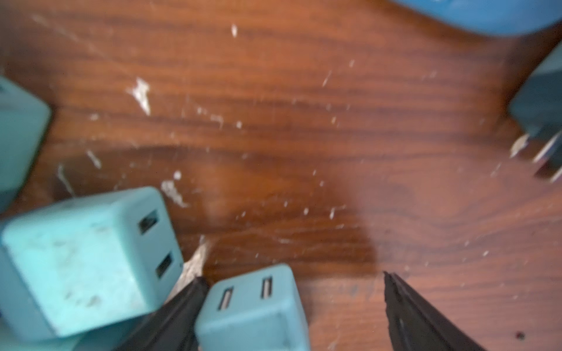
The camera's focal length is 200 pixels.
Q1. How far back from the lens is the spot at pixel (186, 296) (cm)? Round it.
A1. 8

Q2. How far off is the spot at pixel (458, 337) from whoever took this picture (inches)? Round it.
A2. 2

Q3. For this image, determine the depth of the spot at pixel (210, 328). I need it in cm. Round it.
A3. 7

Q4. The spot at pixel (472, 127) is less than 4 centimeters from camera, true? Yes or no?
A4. no

